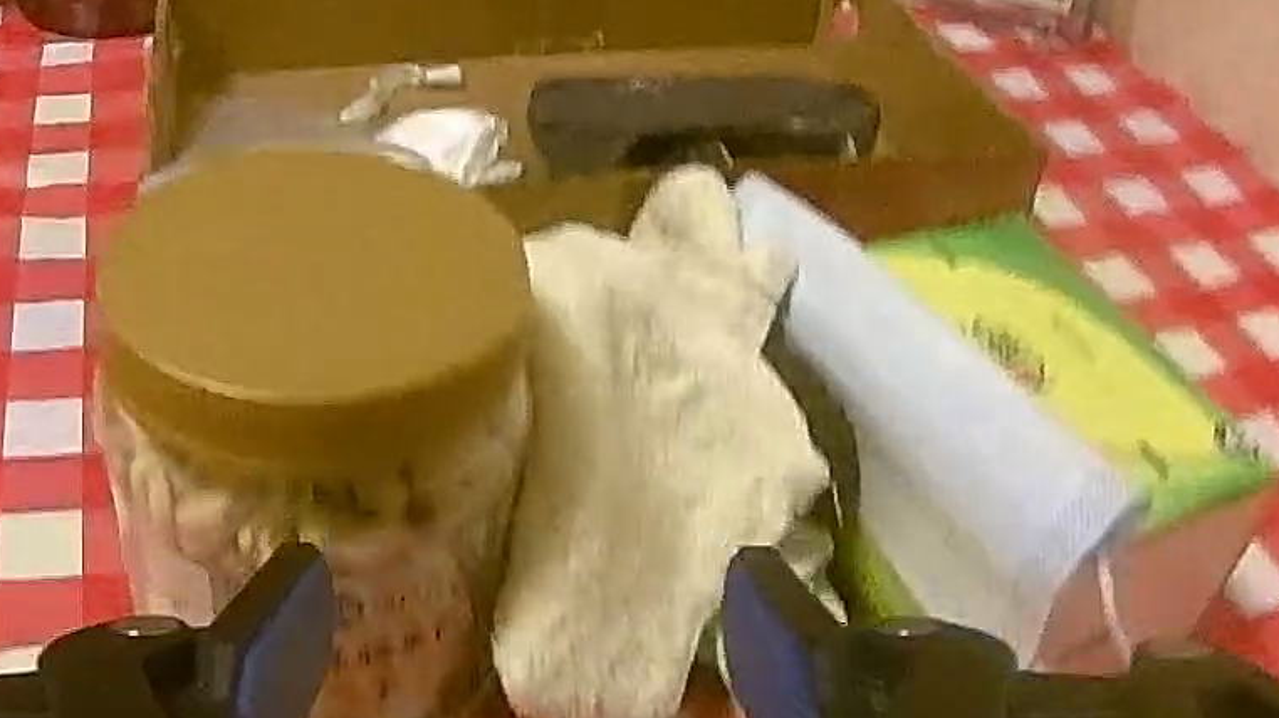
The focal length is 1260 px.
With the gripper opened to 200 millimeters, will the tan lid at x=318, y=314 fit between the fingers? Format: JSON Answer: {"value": true}
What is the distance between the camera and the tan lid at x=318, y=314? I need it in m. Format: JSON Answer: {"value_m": 0.246}
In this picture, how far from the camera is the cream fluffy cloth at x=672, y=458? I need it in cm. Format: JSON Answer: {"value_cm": 32.4}
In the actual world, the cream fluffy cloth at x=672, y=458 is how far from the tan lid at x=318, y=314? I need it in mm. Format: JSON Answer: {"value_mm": 118}
